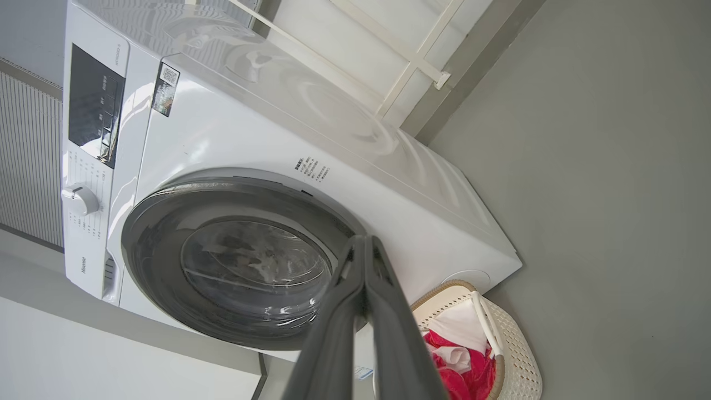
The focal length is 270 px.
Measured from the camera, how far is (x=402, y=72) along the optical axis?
1.23 meters

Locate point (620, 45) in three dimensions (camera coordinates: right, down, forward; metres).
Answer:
(0.606, -0.400, 0.577)

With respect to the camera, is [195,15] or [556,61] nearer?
[195,15]

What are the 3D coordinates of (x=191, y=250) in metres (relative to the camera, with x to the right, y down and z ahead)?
(-0.316, 0.055, 0.531)

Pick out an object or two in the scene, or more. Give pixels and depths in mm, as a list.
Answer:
- door (150, 221): 437 mm
- dial (80, 200): 446 mm
- control panel (92, 105): 370 mm

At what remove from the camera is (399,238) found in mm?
503

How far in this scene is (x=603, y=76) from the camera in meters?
0.59

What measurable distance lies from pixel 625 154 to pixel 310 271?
0.66m

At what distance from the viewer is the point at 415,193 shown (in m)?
0.49

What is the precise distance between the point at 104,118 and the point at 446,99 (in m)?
1.09

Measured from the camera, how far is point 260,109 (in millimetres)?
387

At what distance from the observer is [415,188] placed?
506 mm

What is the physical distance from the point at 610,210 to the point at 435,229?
0.31m

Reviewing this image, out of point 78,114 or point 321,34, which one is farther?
point 321,34

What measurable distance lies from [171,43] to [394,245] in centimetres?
46.8

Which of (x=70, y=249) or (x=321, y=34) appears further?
(x=321, y=34)

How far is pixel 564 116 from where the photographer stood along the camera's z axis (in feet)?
2.11

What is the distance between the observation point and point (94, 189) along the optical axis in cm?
45.0
